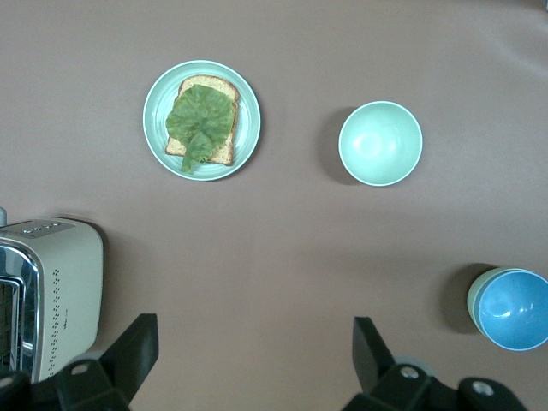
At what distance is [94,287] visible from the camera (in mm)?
573

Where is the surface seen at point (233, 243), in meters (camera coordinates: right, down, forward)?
(-0.079, 0.063, 0.607)

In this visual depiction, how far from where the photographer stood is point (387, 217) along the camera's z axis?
0.60m

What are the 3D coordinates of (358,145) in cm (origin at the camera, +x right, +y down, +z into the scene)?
(14.2, -11.0, 57.5)

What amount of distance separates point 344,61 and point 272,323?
1.605 ft

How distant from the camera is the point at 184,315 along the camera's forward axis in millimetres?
624

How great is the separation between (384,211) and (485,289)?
210 mm

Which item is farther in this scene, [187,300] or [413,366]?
[187,300]

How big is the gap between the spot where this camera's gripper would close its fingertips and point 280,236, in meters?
0.44

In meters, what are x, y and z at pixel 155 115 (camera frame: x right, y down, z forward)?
(-0.209, -0.162, 0.570)

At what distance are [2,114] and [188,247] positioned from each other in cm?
40.3

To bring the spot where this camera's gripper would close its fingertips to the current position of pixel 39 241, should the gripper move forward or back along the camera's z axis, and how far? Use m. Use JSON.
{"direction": "forward", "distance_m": 0.299}

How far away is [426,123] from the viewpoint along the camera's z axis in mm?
580

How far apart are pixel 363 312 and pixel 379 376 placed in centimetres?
54.2

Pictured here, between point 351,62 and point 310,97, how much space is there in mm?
92

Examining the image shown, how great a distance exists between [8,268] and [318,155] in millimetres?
485

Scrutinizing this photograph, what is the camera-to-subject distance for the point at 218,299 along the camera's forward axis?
24.39 inches

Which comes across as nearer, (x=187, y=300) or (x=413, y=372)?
(x=413, y=372)

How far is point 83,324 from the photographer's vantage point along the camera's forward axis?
55.5 cm

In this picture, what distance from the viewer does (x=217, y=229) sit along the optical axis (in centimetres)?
60.5

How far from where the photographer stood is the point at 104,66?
574 millimetres

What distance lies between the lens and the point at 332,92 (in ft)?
1.89

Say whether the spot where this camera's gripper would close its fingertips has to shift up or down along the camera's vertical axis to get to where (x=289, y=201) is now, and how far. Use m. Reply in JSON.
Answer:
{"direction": "up", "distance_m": 0.076}

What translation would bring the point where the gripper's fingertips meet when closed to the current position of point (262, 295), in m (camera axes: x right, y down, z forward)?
(-0.016, 0.099, 0.454)
